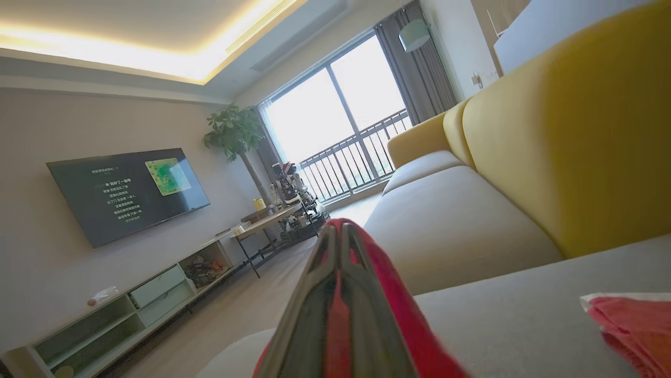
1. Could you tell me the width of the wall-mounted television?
approx. 2.4 feet
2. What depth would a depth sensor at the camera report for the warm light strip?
approx. 7.6 feet
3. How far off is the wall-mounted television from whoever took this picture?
approx. 7.6 feet
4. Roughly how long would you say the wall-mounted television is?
approx. 4.0 feet
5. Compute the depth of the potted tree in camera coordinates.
approx. 11.6 feet
